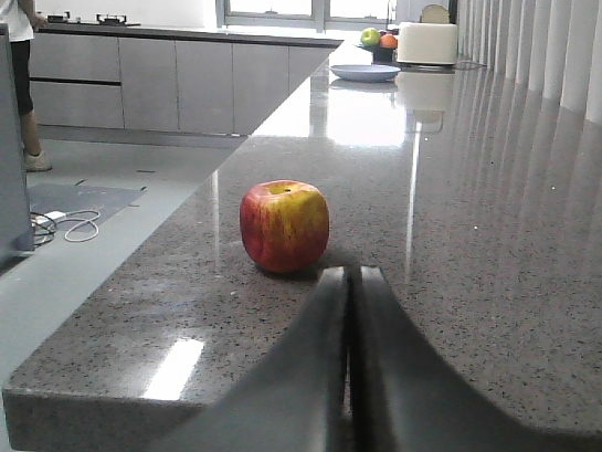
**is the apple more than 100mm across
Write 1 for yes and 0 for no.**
0

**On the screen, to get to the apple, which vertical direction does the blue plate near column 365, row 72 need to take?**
Down

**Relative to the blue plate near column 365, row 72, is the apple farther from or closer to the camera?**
Closer

